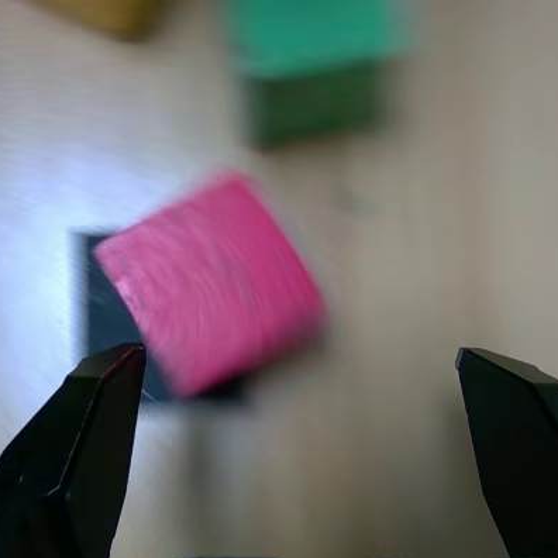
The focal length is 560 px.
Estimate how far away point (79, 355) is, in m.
0.164
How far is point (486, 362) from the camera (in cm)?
11.5
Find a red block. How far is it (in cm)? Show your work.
Location: (212, 296)
Edges: (169, 204), (260, 365)
Apparent size = sqrt((260 - 169)^2 + (365 - 204)^2) = 185 px
Real size ≈ 4.4 cm
Distance from the camera = focal length * real size / apparent size = 560 * 4.4 / 185 = 13.3 cm
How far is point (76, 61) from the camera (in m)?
0.173
